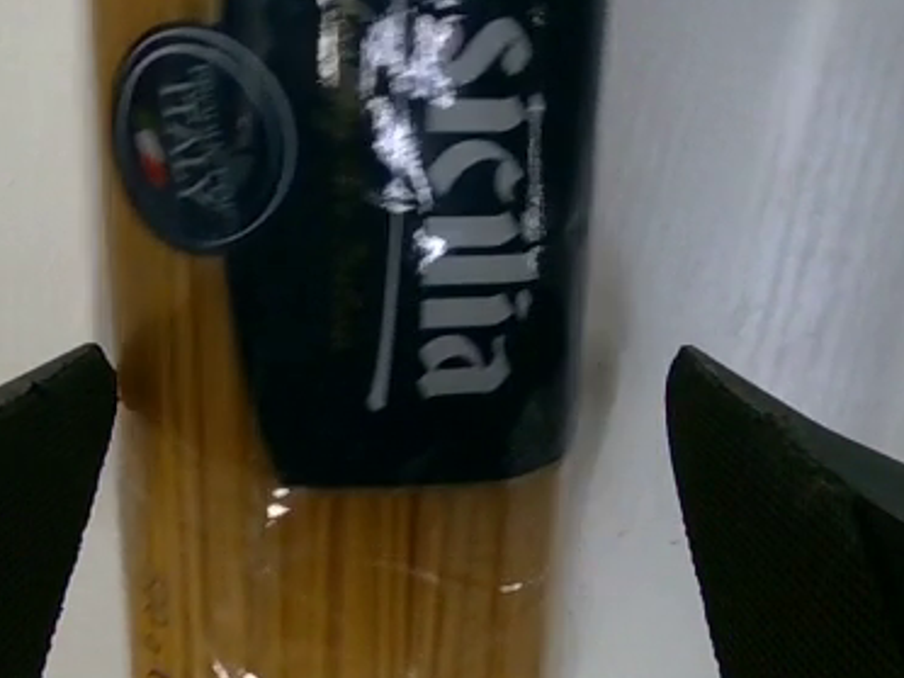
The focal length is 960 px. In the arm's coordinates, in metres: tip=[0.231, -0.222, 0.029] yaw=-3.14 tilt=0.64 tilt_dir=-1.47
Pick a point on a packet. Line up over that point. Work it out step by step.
Packet: at (351, 222)
Spot straight below the gripper: (383, 361)
Offset right in the picture ≈ -0.003 m
Offset up in the picture ≈ 0.025 m
Picture right, in the arm's axes = (cos(yaw), sin(yaw)) = (cos(-3.14), sin(-3.14)) = (-1.000, -0.002)
Picture up, in the arm's axes = (-sin(yaw), cos(yaw)) = (0.002, -1.000)
Move = offset right × picture right + offset up × picture up = -0.003 × (-1.000, -0.002) + 0.025 × (0.002, -1.000) = (0.003, -0.025) m
New position = tip + move = (0.231, -0.222) + (0.003, -0.025) = (0.234, -0.247) m
Length of the move = √(0.003² + (-0.025)²) = 0.025 m
Lined up already (within 0.02 m)? 0.025 ≥ 0.02, so no
